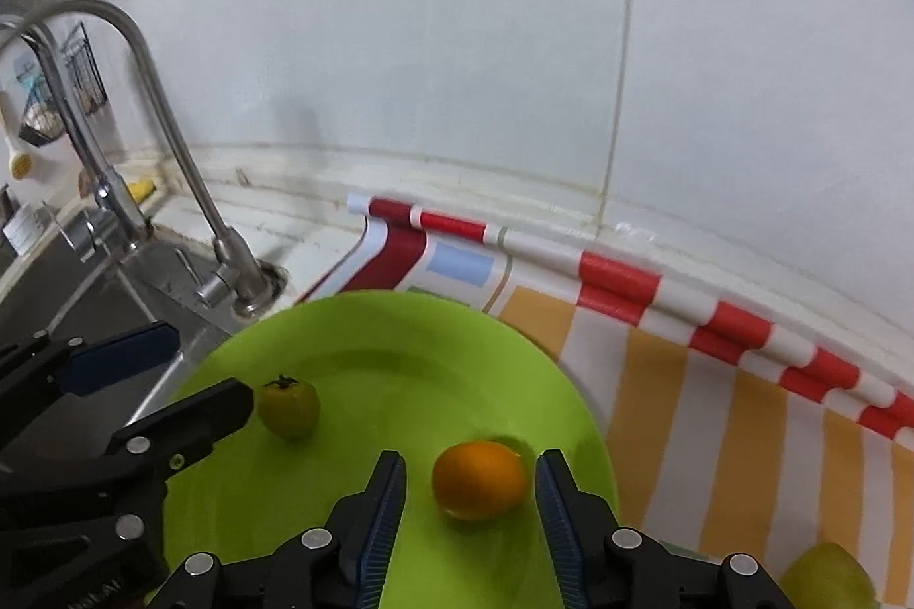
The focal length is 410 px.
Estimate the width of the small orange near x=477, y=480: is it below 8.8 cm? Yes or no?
Yes

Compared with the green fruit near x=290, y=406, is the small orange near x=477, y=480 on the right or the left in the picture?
Right

